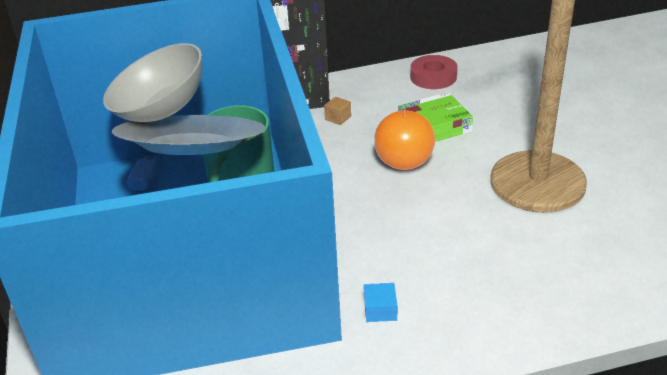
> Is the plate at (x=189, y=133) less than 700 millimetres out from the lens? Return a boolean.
false
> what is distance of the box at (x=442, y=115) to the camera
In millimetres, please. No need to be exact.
approx. 1104 millimetres
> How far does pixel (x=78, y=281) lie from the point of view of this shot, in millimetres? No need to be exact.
approx. 709 millimetres
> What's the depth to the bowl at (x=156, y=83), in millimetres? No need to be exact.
approx. 994 millimetres
